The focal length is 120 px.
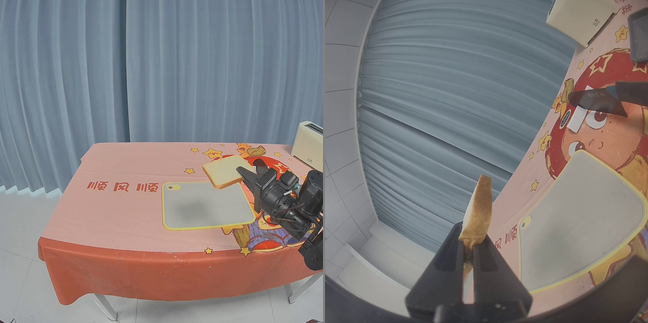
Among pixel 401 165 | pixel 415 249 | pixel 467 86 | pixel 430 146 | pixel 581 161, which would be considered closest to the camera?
pixel 581 161

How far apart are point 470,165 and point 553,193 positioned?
95.5cm

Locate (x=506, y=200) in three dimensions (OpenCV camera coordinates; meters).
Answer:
(0.090, 0.172, 0.521)

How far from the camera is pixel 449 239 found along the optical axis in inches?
2.58

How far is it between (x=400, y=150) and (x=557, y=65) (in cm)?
177.4

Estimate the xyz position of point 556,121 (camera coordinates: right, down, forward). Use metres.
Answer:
(0.239, -0.133, 0.375)

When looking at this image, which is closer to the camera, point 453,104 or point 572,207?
point 572,207

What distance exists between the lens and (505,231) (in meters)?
0.38

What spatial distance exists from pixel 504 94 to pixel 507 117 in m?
0.19

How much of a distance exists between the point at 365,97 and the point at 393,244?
3415 mm

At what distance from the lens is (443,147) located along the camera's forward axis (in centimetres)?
111.2

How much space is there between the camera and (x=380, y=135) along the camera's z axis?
118.7cm

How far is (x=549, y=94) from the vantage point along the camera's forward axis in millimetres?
815

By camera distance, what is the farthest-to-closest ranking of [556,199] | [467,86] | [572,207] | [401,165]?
[401,165], [467,86], [556,199], [572,207]

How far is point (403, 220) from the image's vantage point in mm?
1981

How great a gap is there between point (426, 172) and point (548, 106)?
1.39 meters

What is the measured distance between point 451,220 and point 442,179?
2.495 ft

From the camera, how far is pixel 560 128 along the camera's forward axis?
0.34m

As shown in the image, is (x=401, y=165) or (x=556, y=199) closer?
(x=556, y=199)

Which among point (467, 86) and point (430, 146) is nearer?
point (467, 86)

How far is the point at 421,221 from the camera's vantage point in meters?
1.84

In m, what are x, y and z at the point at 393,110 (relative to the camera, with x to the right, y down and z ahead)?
(-1.005, -0.573, 1.016)

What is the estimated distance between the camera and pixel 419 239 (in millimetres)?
2261
